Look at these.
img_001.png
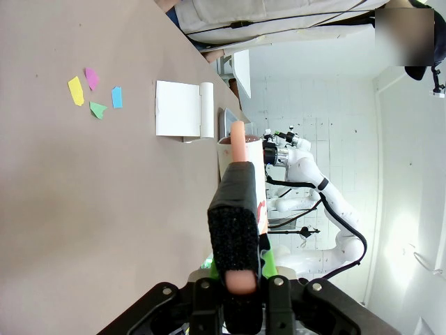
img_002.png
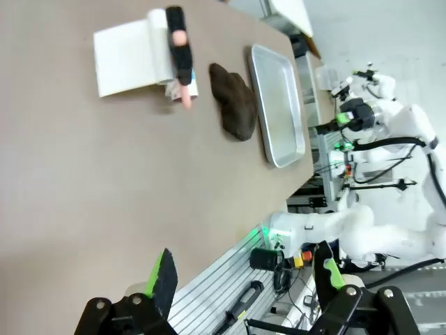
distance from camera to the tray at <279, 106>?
0.808 m
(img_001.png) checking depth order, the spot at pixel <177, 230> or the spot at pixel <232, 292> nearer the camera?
the spot at pixel <232, 292>
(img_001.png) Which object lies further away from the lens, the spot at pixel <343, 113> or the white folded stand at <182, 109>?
the spot at pixel <343, 113>
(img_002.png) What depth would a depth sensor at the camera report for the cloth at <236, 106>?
0.516 m
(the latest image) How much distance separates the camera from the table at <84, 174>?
0.297 m
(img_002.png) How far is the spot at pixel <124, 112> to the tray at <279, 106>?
0.582 m
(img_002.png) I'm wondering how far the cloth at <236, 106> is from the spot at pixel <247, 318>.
0.714 m
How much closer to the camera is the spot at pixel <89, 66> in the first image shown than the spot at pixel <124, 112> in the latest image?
0.084 m
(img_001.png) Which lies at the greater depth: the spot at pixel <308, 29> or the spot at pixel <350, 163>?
the spot at pixel <350, 163>
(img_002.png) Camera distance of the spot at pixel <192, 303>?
0.610 m
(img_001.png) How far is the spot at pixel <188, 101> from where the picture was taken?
0.466 m
